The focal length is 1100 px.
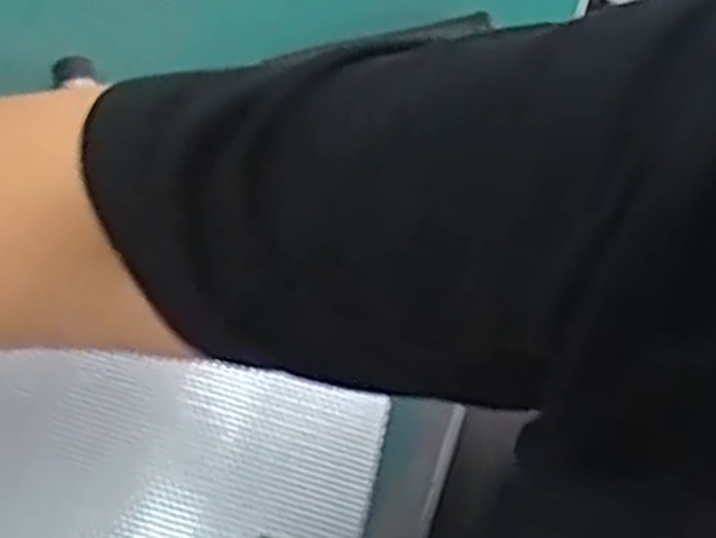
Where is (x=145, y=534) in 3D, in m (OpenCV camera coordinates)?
(-0.096, 0.118, 0.498)

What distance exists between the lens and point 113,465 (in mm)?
544

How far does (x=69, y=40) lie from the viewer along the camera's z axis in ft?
1.900

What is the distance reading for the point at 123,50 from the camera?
578 millimetres

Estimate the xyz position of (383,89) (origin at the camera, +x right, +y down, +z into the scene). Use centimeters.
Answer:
(0.7, -4.8, 29.4)

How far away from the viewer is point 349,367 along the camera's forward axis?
0.333 meters

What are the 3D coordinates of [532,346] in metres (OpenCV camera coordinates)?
(0.043, 0.019, 0.292)

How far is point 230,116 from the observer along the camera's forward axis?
30.6 cm

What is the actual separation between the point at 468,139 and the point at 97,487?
0.336 m

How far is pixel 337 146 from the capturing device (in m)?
0.297

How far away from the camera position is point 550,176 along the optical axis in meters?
0.275

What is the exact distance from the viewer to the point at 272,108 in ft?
0.990

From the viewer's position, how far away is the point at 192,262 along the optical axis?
322 mm
